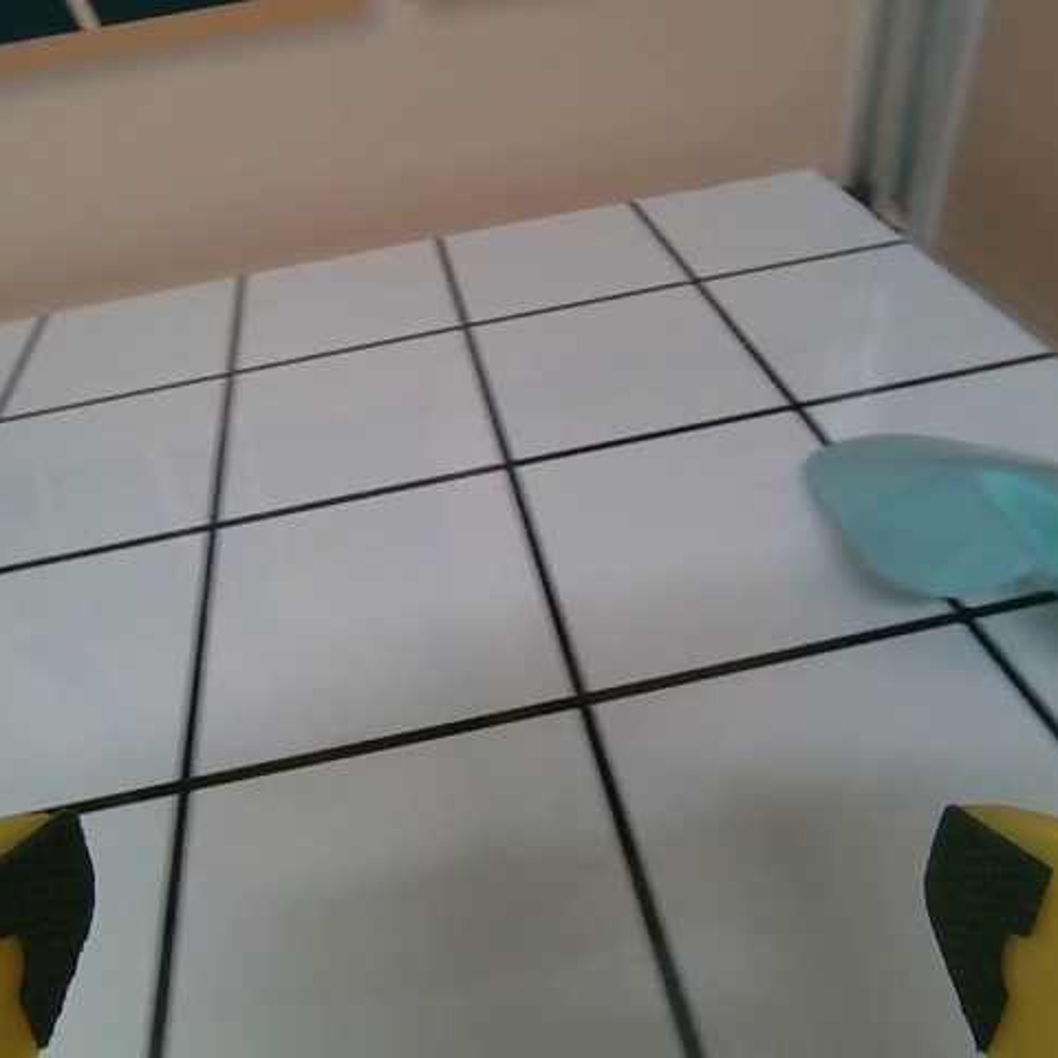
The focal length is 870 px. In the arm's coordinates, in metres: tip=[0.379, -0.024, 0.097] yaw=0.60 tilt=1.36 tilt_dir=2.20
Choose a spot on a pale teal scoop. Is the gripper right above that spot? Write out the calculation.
Pale teal scoop: at (986, 519)
Going straight down, the gripper lands: below the image
Offset right in the image ≈ 0.114 m
Offset up in the image ≈ 0.118 m
Image right, in the arm's axes = (cos(yaw), sin(yaw)) = (cos(0.60), sin(0.60)) = (0.825, 0.565)
Image up, in the arm's axes = (-sin(yaw), cos(yaw)) = (-0.565, 0.825)
Move = offset right × image right + offset up × image up = 0.114 × (0.825, 0.565) + 0.118 × (-0.565, 0.825) = (0.027, 0.162) m
New position = tip + move = (0.379, -0.024) + (0.027, 0.162) = (0.406, 0.138) m
Distance to move = √(0.027² + 0.162²) = 0.164 m
Lined up (within 0.02 m)? 0.164 ≥ 0.02, so no
